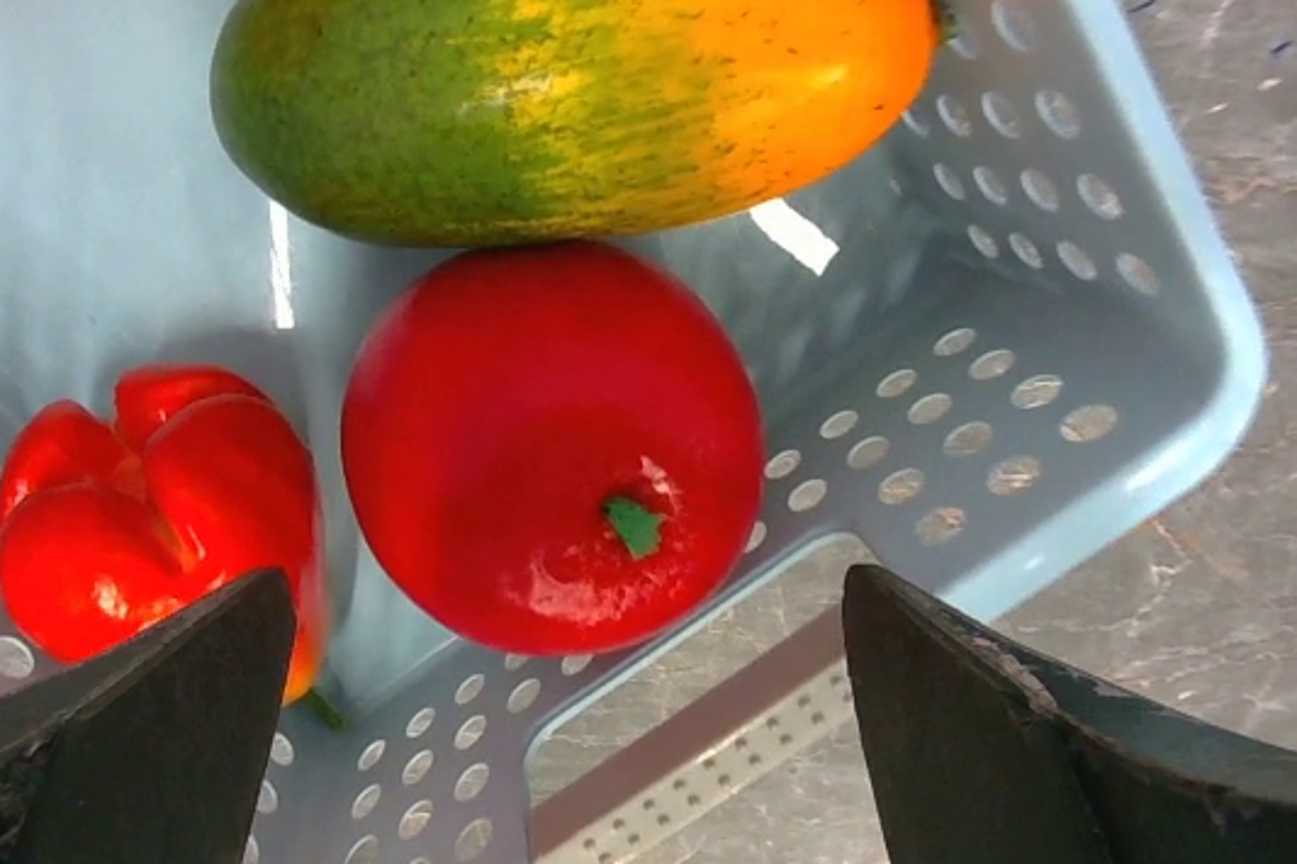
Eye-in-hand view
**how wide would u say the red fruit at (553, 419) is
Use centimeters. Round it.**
I'd put it at 7 centimeters.

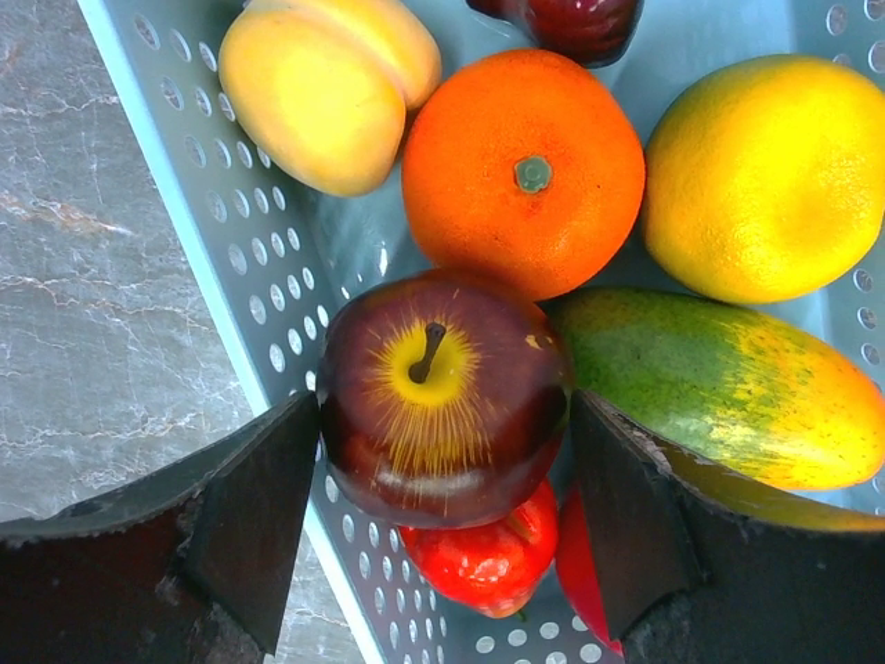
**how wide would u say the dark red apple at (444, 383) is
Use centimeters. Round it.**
I'd put it at 6 centimeters.

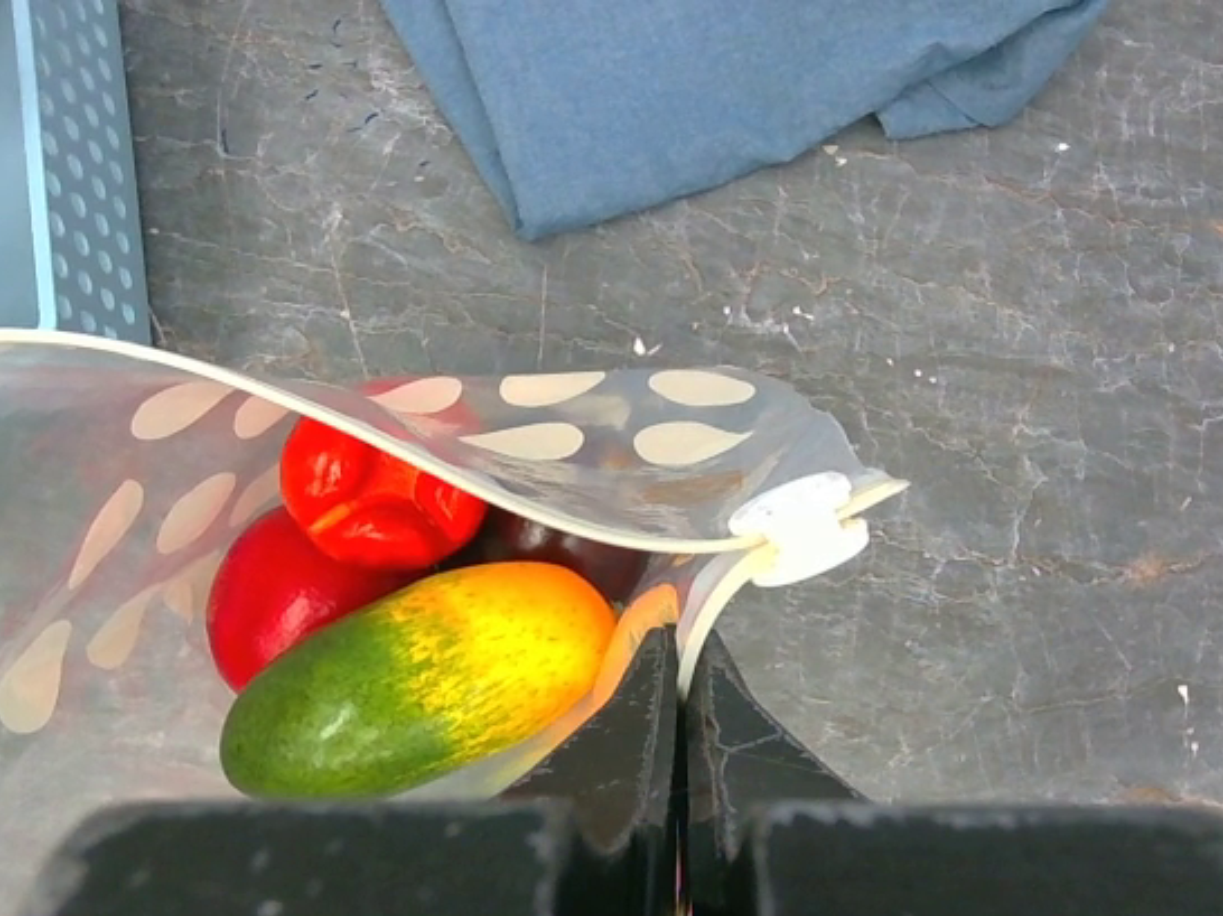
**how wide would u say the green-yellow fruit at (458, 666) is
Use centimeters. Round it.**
I'd put it at 5 centimeters.

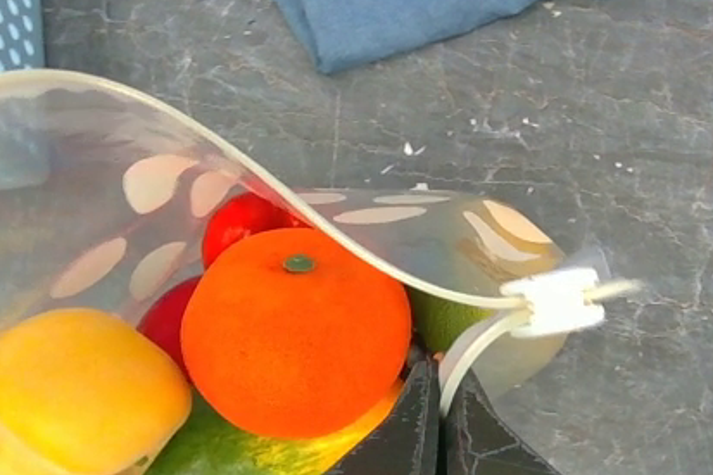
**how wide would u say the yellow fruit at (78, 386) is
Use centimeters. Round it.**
I'd put it at 6 centimeters.

